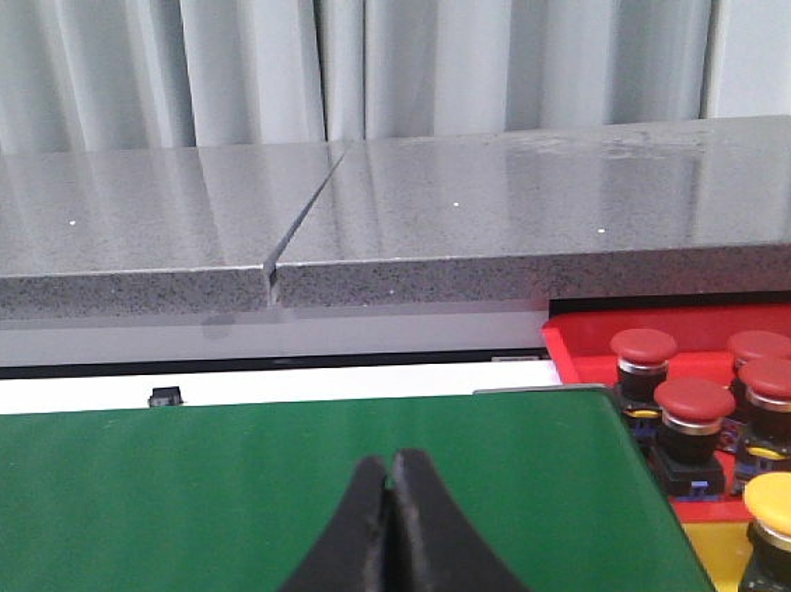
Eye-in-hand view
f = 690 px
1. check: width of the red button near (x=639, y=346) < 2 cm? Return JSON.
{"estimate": false}
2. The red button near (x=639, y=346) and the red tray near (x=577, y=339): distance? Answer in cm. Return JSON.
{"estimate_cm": 14.6}
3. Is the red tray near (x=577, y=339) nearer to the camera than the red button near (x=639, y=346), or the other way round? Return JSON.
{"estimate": "red button"}
